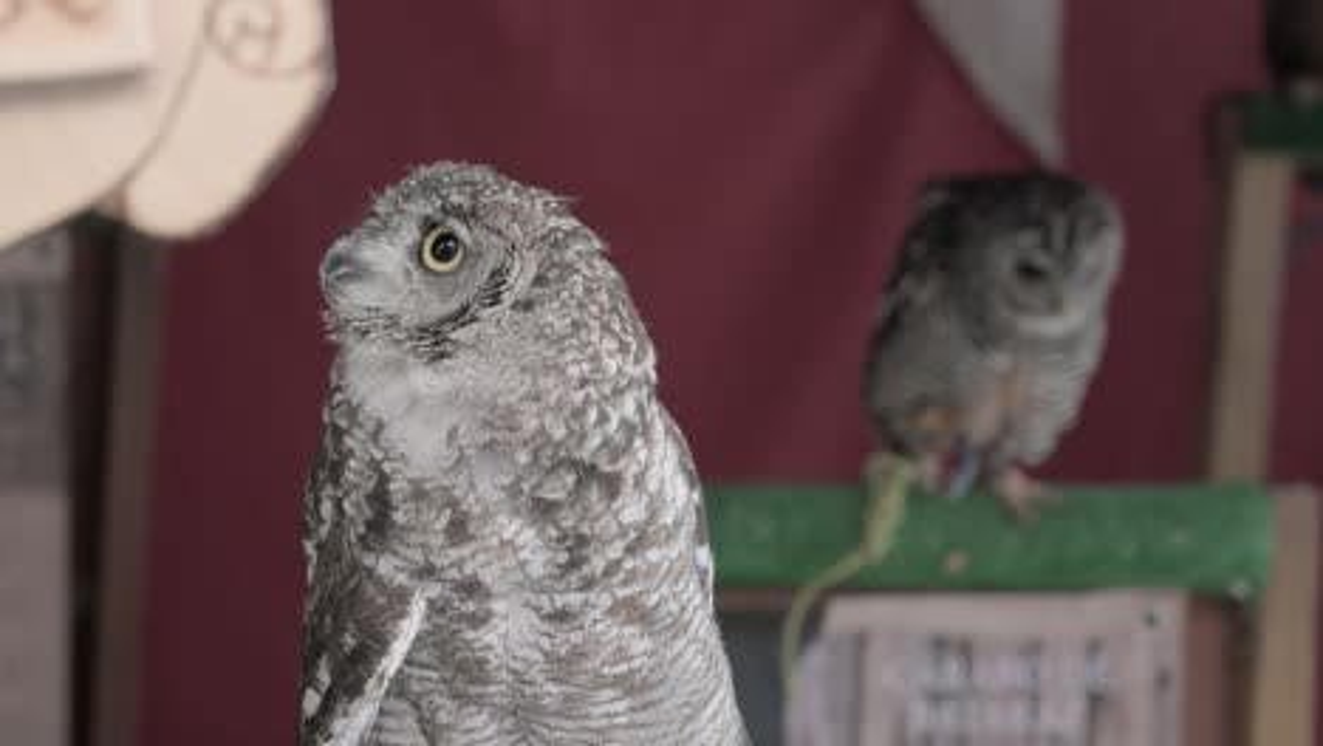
Q: I need the actual distance from the rope located at (857,560) to the owl located at (993,329), not the on-screen one. In meters, please.
A: 0.37 meters
Q: Say how far pixel (422,623) is from the wooden plank located at (1248,315). In meters, please.
A: 1.04 meters or so.
Q: Camera-to-wooden plank located at (1248,315) range? In meters, please.
A: The depth is 2.22 meters.
Q: At what distance from the camera does the owl located at (993,329) appear? In meters, please.
A: Maybe 2.17 meters.
Q: What's the camera depth reading for the rope located at (857,560)? In meters, please.
A: Estimated at 1.85 meters.
